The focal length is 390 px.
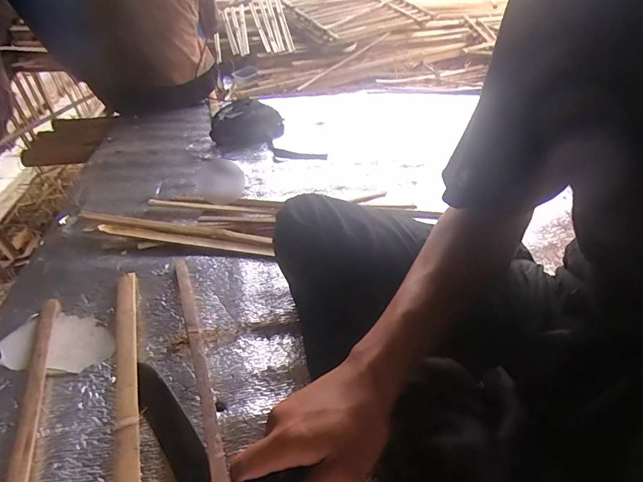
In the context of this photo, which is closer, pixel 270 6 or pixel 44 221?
pixel 44 221

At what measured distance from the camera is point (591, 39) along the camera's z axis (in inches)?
12.19

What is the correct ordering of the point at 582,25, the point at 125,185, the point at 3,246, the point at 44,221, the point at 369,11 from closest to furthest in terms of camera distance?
the point at 582,25, the point at 125,185, the point at 3,246, the point at 44,221, the point at 369,11

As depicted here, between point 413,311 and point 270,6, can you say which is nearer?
point 413,311

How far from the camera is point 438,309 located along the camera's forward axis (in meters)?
0.365

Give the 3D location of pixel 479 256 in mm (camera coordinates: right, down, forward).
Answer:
(153, 15, 376)

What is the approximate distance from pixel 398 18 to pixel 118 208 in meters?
1.613

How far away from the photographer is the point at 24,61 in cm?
160.5

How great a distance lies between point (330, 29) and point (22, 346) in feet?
5.531

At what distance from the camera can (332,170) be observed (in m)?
0.973

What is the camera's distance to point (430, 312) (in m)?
0.361

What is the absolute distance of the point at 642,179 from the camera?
32.9 centimetres

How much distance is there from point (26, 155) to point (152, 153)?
1.042ft

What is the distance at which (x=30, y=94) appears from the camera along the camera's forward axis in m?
2.231

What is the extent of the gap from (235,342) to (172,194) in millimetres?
451

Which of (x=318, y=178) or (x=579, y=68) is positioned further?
(x=318, y=178)

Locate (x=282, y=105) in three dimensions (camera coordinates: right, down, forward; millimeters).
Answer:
(-130, -452, 1296)

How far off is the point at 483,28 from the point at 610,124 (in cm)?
181.4

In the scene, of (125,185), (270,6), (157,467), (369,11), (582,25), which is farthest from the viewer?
(270,6)

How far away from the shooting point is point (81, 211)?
0.789m

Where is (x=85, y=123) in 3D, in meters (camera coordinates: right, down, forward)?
(-0.771, -0.386, 1.268)

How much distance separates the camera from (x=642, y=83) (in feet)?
1.031

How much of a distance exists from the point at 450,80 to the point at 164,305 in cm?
143.1
